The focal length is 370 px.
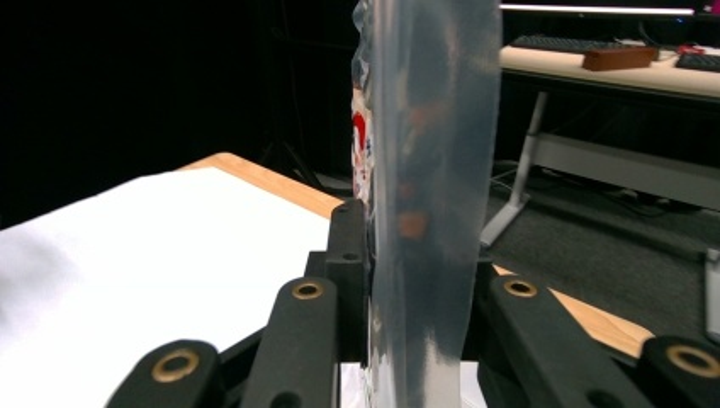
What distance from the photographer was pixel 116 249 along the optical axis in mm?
492

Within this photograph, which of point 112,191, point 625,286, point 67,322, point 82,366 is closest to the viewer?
point 82,366

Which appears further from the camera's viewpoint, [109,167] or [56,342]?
[109,167]

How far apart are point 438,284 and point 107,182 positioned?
1343mm

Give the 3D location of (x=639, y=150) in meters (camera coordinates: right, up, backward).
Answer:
(1.214, 0.231, -1.589)

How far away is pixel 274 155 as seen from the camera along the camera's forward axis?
1659 mm

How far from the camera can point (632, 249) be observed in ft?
4.948

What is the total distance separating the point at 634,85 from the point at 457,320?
1078 millimetres

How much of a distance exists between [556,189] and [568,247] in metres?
0.475

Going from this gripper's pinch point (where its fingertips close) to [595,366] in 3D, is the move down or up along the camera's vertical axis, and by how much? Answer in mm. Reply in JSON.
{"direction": "down", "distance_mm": 17}

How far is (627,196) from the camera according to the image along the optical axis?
1.791 meters

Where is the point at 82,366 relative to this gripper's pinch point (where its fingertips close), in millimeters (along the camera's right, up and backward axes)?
(-273, -148, -237)

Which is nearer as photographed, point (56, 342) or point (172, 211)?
point (56, 342)

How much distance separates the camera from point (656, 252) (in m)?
1.488

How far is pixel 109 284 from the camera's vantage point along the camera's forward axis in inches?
17.22

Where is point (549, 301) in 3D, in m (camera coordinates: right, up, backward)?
(0.036, -0.018, -0.069)

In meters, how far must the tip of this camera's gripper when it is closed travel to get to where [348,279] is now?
0.035

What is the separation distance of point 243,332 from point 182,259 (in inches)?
6.14

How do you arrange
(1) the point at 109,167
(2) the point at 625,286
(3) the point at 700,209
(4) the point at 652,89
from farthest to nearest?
(3) the point at 700,209 → (2) the point at 625,286 → (1) the point at 109,167 → (4) the point at 652,89

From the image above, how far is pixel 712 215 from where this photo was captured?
171.5 centimetres

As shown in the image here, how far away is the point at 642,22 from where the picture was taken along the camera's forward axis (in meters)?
1.326

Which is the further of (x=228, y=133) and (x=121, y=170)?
(x=228, y=133)

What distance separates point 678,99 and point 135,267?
1131 mm

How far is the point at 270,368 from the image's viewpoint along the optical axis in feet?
0.176

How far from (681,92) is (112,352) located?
1161mm

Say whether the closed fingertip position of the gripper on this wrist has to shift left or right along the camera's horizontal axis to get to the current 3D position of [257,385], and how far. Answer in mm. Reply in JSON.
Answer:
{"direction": "left", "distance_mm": 23}

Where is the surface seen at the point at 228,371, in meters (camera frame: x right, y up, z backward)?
(-0.023, -0.029, -0.065)
